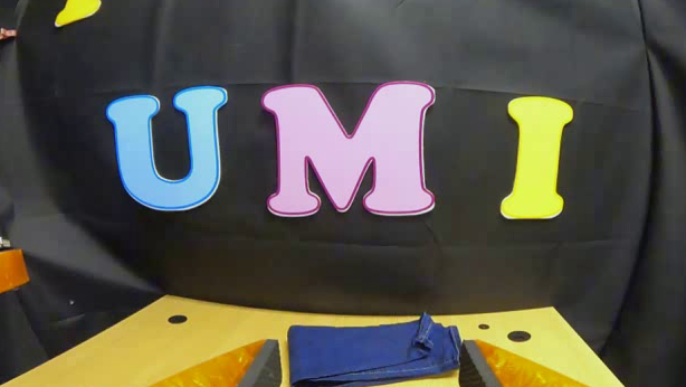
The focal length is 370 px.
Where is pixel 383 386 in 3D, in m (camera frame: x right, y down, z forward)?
(0.070, 0.405, 0.569)

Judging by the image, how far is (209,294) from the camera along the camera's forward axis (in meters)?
0.900

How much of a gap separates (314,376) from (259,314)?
32.9 cm

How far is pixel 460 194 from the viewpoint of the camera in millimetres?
744

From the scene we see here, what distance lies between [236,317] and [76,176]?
638 millimetres

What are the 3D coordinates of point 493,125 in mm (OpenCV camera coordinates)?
(323, -165, 708)

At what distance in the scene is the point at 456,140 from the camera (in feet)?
2.370

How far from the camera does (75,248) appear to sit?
850 mm

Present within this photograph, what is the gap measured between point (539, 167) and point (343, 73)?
49.2 cm

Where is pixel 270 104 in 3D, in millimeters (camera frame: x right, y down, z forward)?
(-157, -216, 737)

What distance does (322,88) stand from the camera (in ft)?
2.378

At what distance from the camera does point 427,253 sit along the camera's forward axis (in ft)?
2.582

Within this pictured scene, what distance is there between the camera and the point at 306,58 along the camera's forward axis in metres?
0.711

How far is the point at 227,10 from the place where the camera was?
697mm

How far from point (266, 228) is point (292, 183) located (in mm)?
137

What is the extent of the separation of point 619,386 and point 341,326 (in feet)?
2.176

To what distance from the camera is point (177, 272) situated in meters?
0.881

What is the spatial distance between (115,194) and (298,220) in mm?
515
